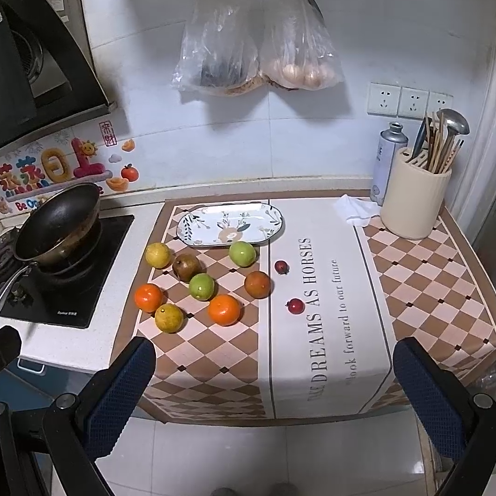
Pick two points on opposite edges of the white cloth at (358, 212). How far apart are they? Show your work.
Actual span ≈ 11.7 cm
Edge pixels: (333, 206), (373, 216)
Span in the image = √((373 - 333)² + (216 - 206)²) = 41 px
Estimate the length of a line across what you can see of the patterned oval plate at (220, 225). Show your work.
Actual span ≈ 28.1 cm
Edge pixels: (177, 229), (283, 220)
Span in the image = √((283 - 177)² + (229 - 220)²) = 106 px
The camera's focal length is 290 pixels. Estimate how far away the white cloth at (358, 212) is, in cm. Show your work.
Distance from the camera = focal length × actual span / span in the image = 290 × 11.7 / 41 = 82.8 cm
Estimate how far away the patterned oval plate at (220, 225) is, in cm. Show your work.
Distance from the camera = focal length × actual span / span in the image = 290 × 28.1 / 106 = 76.9 cm
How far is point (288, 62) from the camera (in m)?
0.502
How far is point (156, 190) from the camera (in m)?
0.837
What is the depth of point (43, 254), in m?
0.520
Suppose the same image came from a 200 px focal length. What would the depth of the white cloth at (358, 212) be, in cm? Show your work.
Distance from the camera = focal length × actual span / span in the image = 200 × 11.7 / 41 = 57.1 cm
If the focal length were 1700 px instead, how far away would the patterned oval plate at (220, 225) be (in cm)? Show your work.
Distance from the camera = focal length × actual span / span in the image = 1700 × 28.1 / 106 = 450.7 cm
